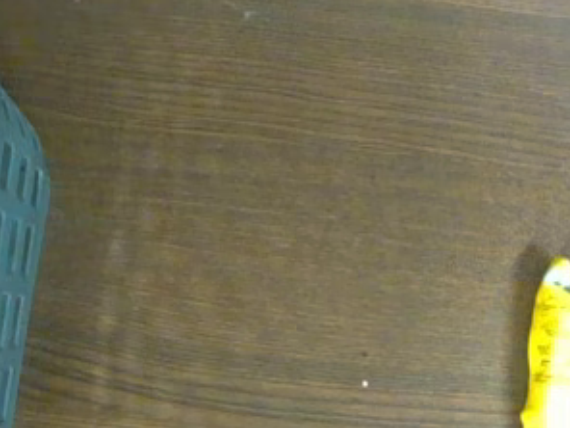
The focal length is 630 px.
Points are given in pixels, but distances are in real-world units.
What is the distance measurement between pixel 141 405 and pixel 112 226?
10.7 centimetres

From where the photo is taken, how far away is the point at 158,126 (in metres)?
0.40

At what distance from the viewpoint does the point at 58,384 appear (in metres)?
0.37

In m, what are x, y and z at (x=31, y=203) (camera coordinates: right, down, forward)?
(-0.144, -0.006, 0.359)

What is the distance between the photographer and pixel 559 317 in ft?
1.14

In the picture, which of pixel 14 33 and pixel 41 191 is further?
pixel 14 33

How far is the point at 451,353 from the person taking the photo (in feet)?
1.20

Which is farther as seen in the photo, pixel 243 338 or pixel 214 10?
pixel 214 10

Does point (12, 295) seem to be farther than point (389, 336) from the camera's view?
No

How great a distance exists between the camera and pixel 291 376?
365 mm

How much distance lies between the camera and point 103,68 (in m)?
0.40

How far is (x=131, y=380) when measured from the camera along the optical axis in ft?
1.20

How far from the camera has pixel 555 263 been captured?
36.1 cm

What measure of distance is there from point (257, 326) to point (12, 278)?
13.7 cm

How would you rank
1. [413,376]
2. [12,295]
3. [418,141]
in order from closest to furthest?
[12,295] < [413,376] < [418,141]

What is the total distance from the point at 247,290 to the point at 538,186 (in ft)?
0.62

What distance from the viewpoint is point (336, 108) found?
0.39 m

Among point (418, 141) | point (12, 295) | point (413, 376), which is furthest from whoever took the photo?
point (418, 141)

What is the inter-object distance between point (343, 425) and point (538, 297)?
13.4 centimetres

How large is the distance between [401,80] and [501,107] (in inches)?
2.58

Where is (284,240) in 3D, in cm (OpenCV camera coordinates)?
(0.0, 1.5, 38.0)

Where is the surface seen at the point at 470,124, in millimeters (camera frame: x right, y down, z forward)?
(117, -57, 391)

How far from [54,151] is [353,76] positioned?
194 mm
